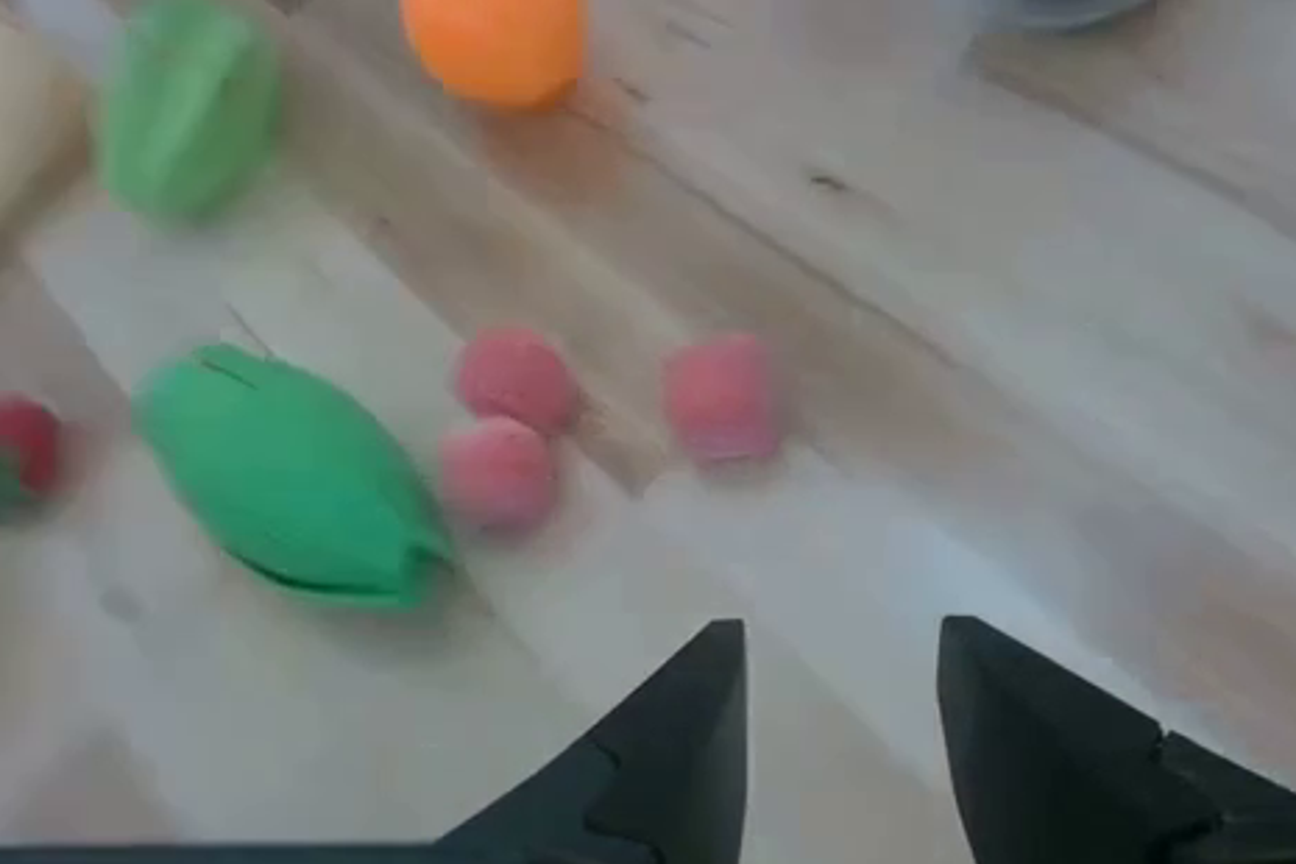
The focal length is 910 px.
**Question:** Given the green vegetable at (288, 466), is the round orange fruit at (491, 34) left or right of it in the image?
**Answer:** right

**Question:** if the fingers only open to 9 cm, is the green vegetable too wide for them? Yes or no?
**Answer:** no

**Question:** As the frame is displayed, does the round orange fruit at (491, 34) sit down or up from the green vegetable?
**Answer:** up

